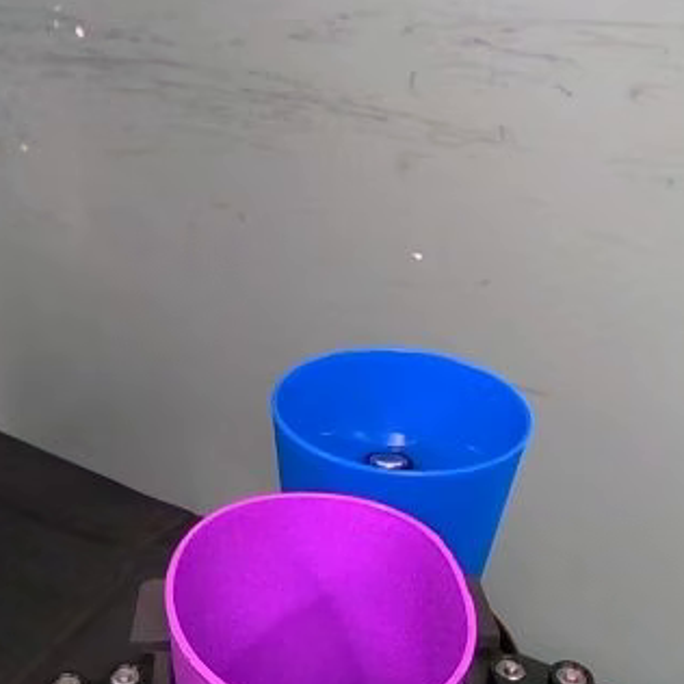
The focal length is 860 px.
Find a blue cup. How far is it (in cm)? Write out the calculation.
Position in the image: (410, 429)
Endpoints: (282, 383), (509, 486)
Apparent size = √((509 − 282)² + (486 − 383)²) = 249 px
True size ≈ 6.2 cm
Depth = focal length × true size / apparent size = 860 × 6.2 / 249 = 21.4 cm
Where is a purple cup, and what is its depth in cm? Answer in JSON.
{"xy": [319, 607], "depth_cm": 15.7}
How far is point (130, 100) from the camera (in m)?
0.737
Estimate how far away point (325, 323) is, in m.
0.722
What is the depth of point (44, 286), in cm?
90.4
